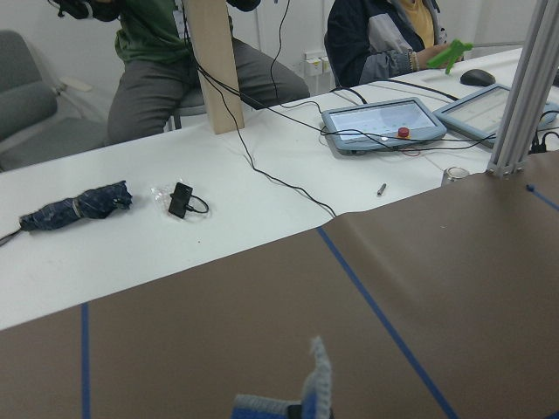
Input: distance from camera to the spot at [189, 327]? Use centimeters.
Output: 58.1
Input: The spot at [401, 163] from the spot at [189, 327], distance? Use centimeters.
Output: 68.9
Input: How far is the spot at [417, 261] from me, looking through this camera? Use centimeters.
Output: 64.0
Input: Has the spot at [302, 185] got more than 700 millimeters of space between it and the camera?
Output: yes
